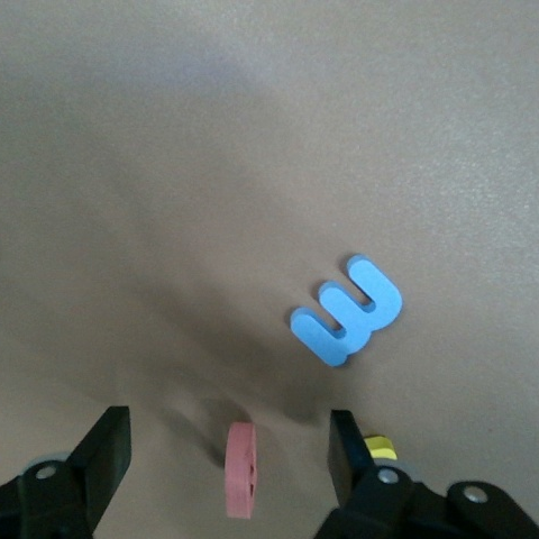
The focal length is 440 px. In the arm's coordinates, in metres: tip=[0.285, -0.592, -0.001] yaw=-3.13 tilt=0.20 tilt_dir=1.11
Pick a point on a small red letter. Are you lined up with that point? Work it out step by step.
Small red letter: pixel (239, 469)
Where the gripper would land: (230, 438)
Error right in the picture ≈ 0.006 m
Error up in the picture ≈ 0.000 m
Picture right, in the arm's axes = (cos(yaw), sin(yaw)) = (cos(-3.13), sin(-3.13)) = (-1.000, -0.012)
Picture up, in the arm's axes = (-sin(yaw), cos(yaw)) = (0.012, -1.000)
Move = error right · picture right + error up · picture up = 0.006 · (-1.000, -0.012) + 0.000 · (0.012, -1.000) = (-0.006, 0.000) m
New position = tip + move = (0.285, -0.592) + (-0.006, 0.000) = (0.279, -0.592) m
Distance to move = √((-0.006)² + 0.000²) = 0.006 m
Lined up (within 0.02 m)? 0.006 < 0.02, so yes
